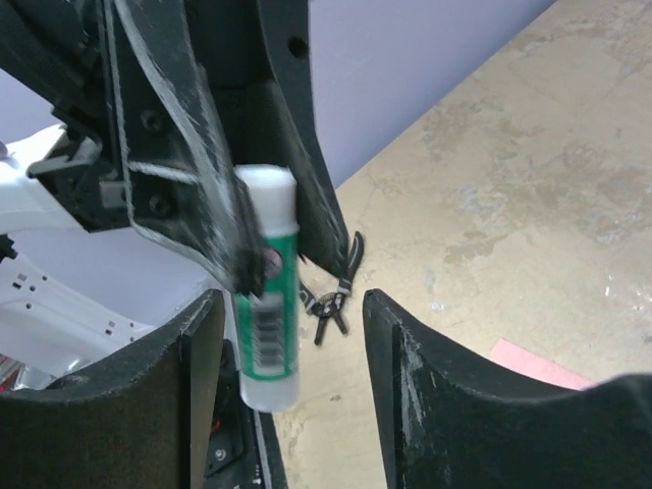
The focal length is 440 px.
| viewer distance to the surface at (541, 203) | 50 centimeters |
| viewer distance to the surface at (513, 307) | 45 centimeters |
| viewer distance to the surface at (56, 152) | 27 centimeters |
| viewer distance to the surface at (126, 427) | 6 centimeters |
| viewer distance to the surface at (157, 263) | 80 centimeters |
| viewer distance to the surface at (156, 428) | 8 centimeters |
